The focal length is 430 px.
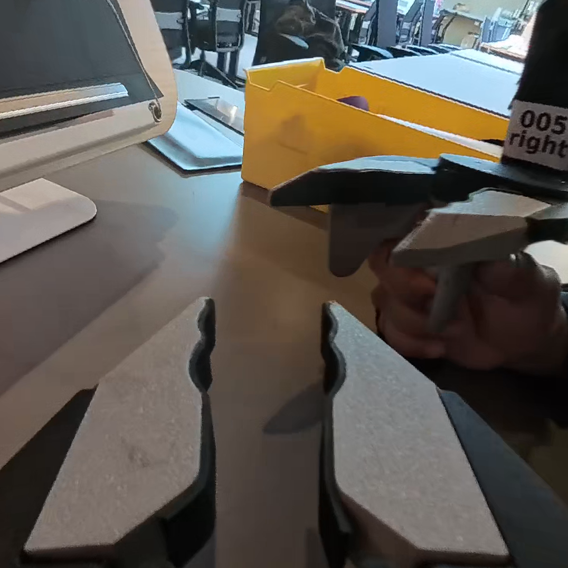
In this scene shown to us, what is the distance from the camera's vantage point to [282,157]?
0.439m

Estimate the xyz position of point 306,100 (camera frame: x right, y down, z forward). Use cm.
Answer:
(1.9, -15.7, 40.2)

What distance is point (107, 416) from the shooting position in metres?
0.082

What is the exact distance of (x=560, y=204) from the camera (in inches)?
8.12

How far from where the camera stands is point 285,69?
1.617 feet

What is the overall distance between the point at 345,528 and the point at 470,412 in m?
0.037

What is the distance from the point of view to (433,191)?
241 mm

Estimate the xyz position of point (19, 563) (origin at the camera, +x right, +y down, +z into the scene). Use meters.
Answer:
(-0.038, 0.040, 0.055)

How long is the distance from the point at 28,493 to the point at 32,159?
183 mm

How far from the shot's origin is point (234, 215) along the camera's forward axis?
40.9 centimetres

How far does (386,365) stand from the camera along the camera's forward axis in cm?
10.0

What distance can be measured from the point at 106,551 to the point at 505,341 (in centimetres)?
25.8

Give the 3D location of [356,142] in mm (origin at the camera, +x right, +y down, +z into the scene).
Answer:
(63, -121, 400)

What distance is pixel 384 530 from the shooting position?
2.42 inches

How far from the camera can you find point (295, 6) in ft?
6.708
